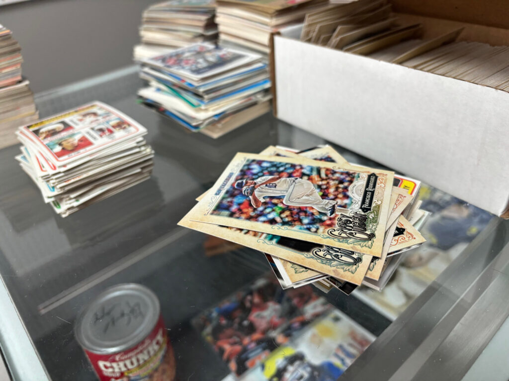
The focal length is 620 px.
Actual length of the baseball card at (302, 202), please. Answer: about 86 millimetres
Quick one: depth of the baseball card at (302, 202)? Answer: about 291 millimetres
